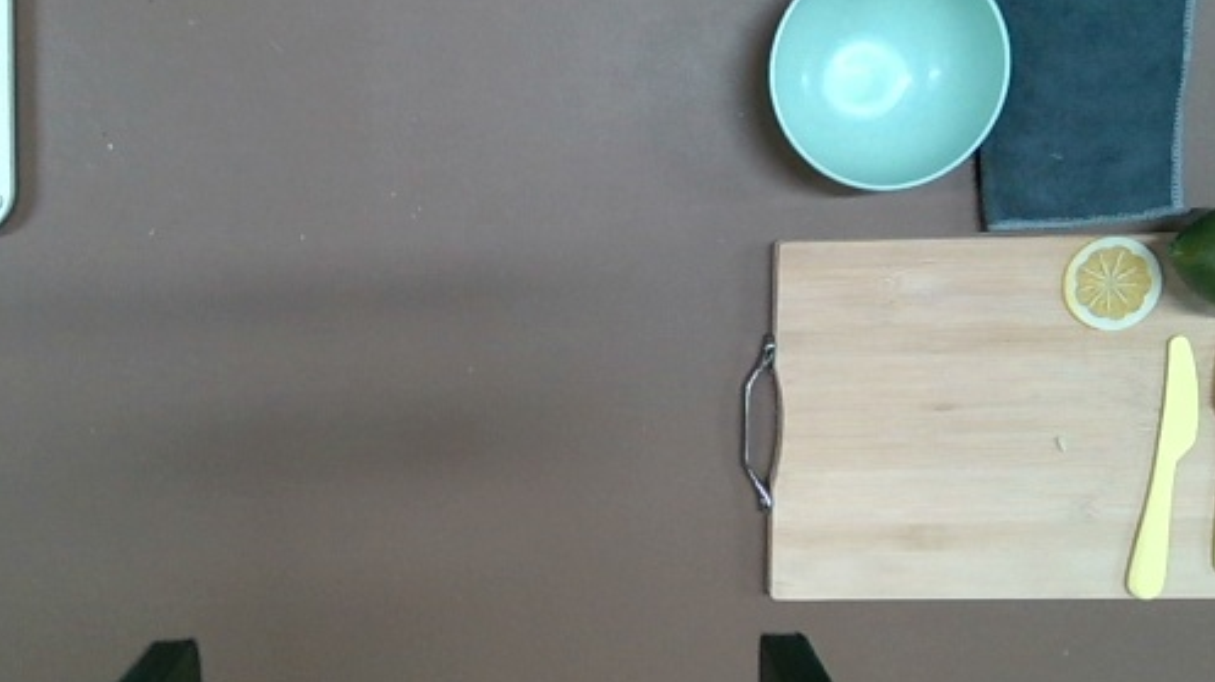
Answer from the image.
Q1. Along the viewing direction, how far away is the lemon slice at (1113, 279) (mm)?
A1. About 579 mm.

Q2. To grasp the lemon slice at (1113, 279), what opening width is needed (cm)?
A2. Approximately 6 cm.

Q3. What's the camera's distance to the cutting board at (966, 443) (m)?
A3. The camera is 0.60 m from the cutting board at (966, 443).

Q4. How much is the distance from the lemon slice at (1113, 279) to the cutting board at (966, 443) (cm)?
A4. 13 cm or so.

